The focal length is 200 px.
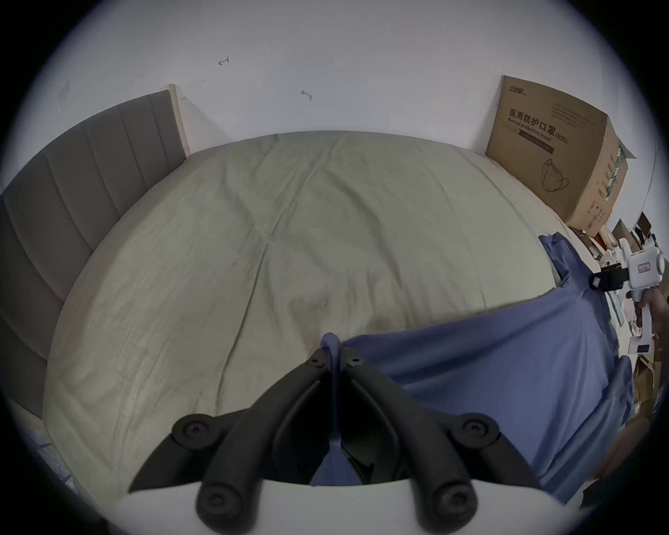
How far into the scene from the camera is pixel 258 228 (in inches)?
10.30

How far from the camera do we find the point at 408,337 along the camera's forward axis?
16.4 centimetres

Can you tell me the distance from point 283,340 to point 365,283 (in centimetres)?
9.9

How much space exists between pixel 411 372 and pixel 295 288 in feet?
0.446

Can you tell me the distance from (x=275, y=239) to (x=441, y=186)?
0.362 metres

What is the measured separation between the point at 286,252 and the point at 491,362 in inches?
10.59

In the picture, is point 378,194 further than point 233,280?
Yes

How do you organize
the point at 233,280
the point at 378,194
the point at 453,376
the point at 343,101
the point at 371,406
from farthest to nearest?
the point at 343,101
the point at 378,194
the point at 233,280
the point at 453,376
the point at 371,406

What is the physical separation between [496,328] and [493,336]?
1.0cm

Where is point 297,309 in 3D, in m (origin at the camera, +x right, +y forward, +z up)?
(-0.035, 0.184, -0.039)

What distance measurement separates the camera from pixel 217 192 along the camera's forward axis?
1.136ft

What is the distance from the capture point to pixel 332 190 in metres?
0.329

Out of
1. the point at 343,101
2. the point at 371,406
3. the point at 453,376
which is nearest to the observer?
the point at 371,406

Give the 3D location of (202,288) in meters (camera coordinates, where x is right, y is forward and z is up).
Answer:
(-0.153, 0.196, -0.024)

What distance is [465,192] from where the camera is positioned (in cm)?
36.2

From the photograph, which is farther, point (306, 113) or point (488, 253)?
point (306, 113)

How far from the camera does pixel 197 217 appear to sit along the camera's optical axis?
291 millimetres

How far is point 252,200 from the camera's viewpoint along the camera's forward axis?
0.315 metres

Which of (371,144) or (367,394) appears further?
(371,144)

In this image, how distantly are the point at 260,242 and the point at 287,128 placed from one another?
73.9 centimetres

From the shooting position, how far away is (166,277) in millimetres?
205

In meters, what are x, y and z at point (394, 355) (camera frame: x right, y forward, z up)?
(0.051, 0.155, -0.075)

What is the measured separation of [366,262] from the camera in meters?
0.222
